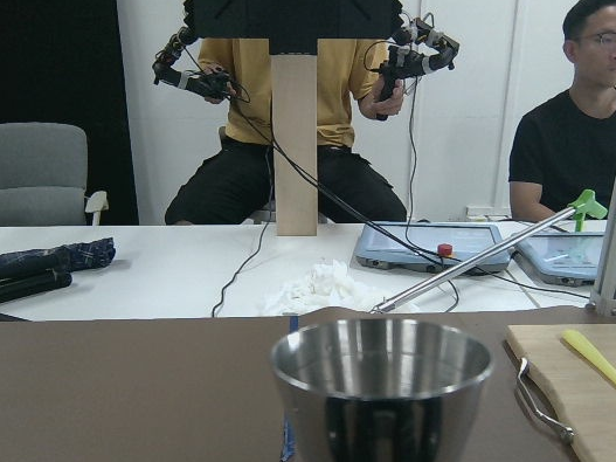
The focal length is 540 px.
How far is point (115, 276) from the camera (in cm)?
102.6
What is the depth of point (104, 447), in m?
0.44
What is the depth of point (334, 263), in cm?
96.0
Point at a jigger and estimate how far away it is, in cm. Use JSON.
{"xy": [390, 453], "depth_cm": 22.6}
